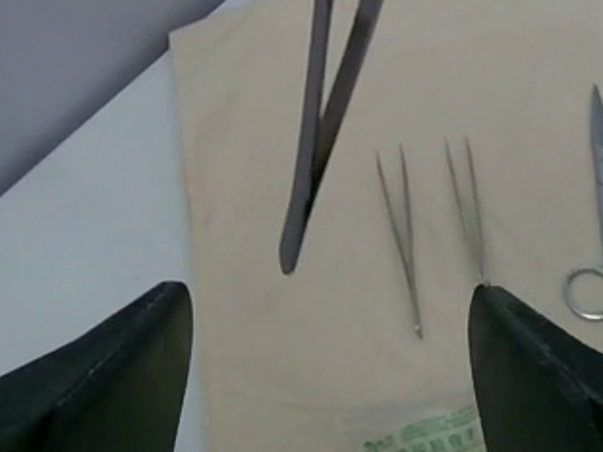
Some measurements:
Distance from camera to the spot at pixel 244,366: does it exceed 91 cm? no
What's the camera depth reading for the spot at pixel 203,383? about 44.0 cm
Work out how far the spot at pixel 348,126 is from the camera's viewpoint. about 50.6 cm
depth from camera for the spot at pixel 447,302 about 42.6 cm
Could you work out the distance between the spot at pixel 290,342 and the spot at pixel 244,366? about 2.9 cm
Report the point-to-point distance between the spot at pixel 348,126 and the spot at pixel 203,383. about 19.1 cm
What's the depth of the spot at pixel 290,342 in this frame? about 43.9 cm
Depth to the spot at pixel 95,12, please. about 55.6 cm
